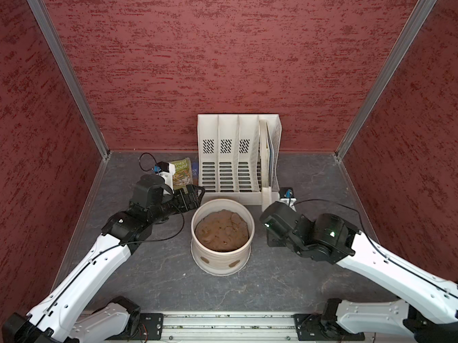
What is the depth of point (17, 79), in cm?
71.0
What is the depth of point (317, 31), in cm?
83.2
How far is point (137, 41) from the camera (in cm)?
85.6
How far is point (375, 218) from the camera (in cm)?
102.4
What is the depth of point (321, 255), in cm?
44.7
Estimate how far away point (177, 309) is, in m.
0.79
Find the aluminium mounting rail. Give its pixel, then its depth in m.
(186, 329), 0.762 m
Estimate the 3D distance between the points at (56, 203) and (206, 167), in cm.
61.8
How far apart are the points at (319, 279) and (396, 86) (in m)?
0.75
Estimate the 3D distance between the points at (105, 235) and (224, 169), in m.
0.74
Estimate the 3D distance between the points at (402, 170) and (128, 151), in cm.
116.8
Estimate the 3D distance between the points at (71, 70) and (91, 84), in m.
0.08
